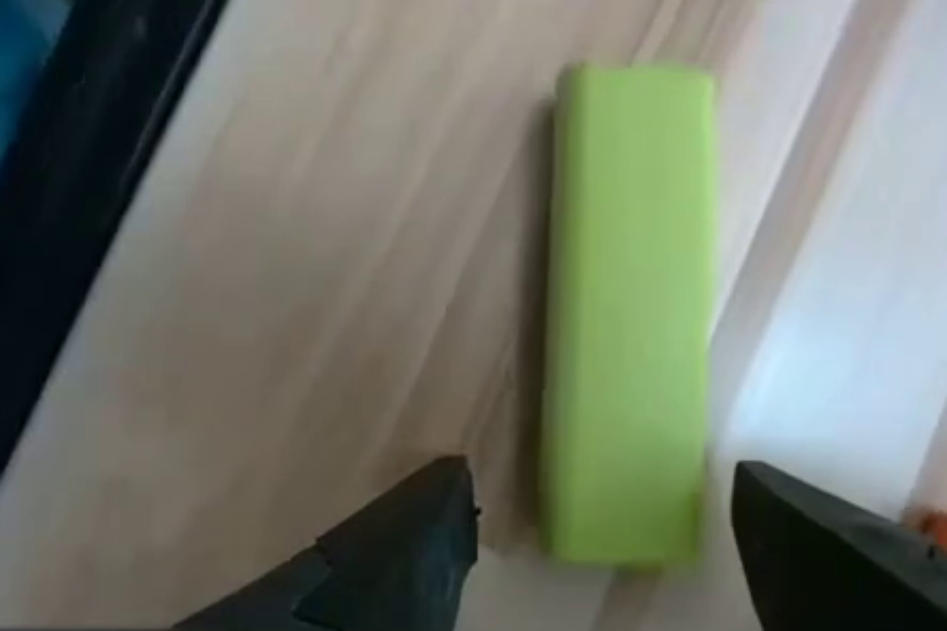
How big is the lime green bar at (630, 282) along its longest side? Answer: 74 millimetres.
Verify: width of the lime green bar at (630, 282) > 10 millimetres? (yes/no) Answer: Yes.
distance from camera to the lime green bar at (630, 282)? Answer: 104 millimetres.
